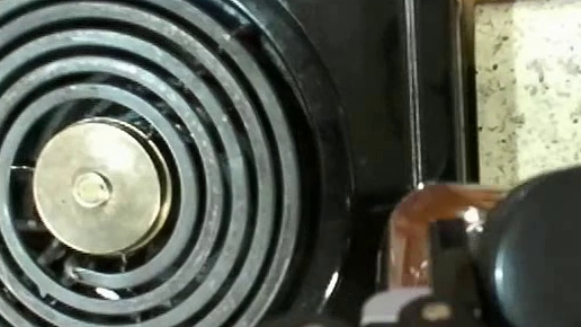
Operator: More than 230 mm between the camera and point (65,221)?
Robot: Yes
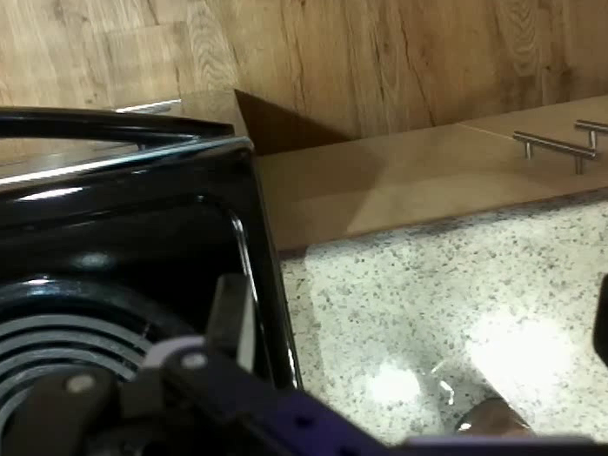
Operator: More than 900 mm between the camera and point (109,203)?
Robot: No
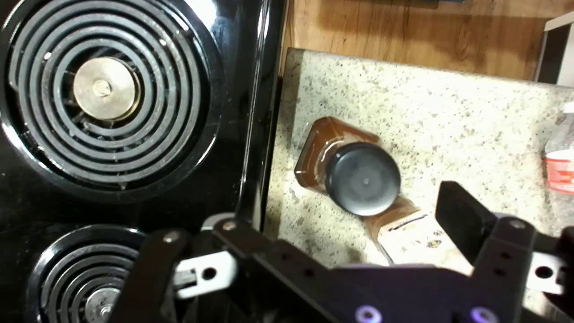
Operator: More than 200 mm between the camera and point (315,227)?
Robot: Yes
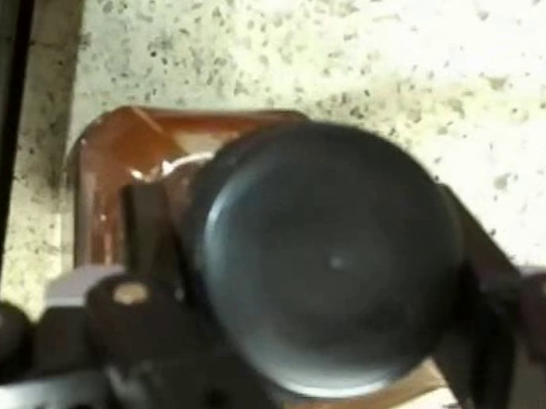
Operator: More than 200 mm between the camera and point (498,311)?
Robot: No
